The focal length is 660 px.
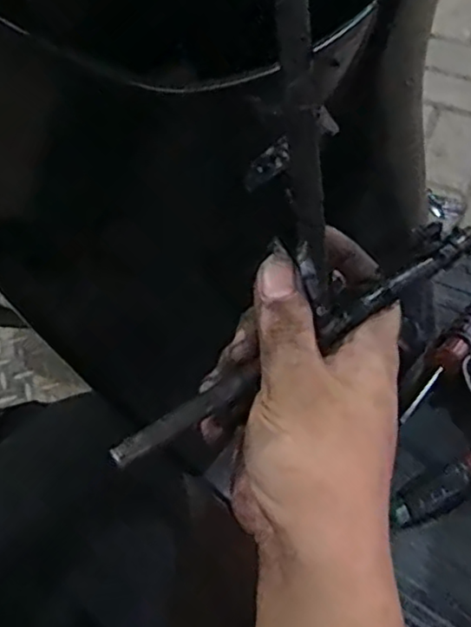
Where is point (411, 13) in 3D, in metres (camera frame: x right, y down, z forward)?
(0.090, -0.153, 0.324)

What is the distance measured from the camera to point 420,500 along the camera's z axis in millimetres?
547

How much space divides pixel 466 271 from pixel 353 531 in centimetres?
49.8

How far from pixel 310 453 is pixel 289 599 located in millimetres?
61

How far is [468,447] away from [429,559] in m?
0.097

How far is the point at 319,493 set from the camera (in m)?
0.254

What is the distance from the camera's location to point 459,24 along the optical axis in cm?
134.4

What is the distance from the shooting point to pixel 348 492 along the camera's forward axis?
0.847 feet

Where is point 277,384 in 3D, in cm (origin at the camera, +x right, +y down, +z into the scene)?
(1.7, 2.7, 25.7)

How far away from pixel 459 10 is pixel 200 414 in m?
1.395

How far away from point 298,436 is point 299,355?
31 mm

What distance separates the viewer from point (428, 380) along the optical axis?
611 millimetres

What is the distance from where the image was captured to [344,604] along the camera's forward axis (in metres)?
0.252

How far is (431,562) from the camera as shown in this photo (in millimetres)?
534

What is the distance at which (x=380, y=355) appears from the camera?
28.3cm

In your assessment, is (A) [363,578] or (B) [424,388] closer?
(A) [363,578]

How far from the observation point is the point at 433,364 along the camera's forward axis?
2.028ft

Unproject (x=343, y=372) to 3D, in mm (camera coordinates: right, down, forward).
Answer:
(46, 24, 274)
